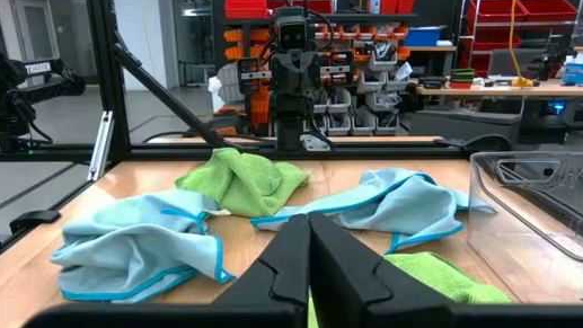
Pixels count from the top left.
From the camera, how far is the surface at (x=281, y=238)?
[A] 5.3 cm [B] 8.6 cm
B

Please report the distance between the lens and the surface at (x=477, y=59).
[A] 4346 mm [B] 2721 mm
A

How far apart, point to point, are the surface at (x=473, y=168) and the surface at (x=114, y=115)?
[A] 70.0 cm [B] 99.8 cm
A

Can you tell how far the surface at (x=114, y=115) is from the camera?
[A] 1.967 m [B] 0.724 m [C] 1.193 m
B

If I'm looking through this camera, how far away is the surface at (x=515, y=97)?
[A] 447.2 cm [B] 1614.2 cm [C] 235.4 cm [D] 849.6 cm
C

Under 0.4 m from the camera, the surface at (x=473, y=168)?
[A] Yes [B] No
B

